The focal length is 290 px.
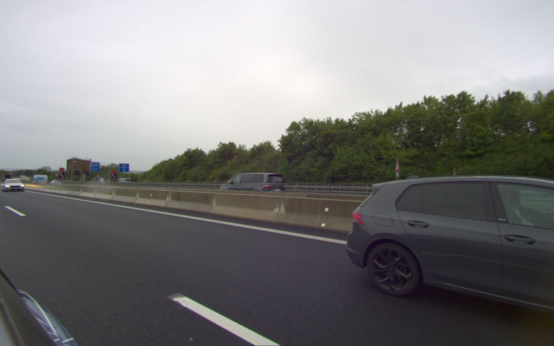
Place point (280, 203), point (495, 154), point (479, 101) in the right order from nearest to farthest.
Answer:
point (280, 203) → point (495, 154) → point (479, 101)

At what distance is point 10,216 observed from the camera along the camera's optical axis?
11676 millimetres

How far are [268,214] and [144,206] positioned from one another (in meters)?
8.65

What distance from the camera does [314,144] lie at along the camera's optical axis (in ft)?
188

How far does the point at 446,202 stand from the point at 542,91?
5568cm

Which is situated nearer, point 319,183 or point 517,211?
point 517,211

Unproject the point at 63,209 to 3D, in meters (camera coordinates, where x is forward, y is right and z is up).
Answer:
(14.30, -10.42, -1.79)

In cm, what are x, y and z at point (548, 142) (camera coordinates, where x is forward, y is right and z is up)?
(3286, 3151, 324)

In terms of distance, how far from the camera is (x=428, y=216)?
326 cm

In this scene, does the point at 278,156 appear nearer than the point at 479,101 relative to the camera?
No

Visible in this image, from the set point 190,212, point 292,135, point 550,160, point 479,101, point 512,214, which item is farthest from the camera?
point 292,135

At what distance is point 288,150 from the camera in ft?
203

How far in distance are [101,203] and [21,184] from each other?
1145 inches

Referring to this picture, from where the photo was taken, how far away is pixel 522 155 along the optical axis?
3385 centimetres

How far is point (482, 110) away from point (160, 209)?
44.3 m

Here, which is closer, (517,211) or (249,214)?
(517,211)

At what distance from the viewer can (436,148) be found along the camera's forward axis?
41052 millimetres

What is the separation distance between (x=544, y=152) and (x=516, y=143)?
4340 millimetres

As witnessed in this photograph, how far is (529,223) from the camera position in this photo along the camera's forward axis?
2694mm

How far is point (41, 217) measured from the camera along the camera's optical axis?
11.2 m

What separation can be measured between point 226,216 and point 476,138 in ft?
128

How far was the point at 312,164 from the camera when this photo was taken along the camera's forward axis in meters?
54.5

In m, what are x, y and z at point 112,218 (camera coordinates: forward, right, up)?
(10.54, -5.87, -1.66)
